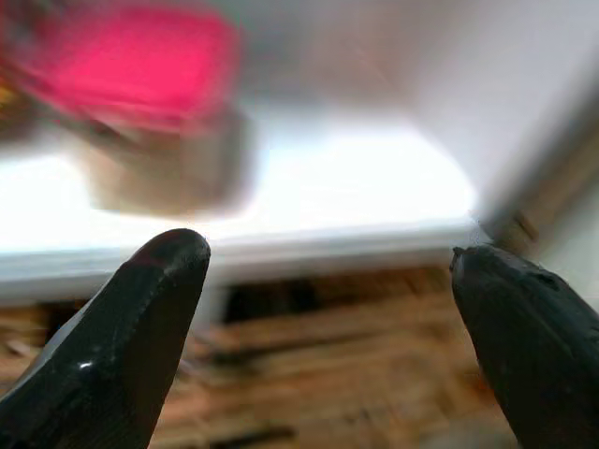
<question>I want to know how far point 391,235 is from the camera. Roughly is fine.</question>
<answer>Approximately 22 cm.</answer>
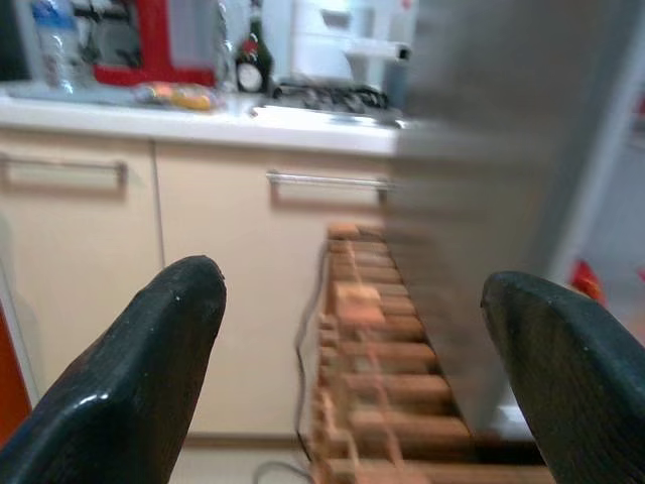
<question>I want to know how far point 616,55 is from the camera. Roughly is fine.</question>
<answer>Approximately 21 cm.</answer>
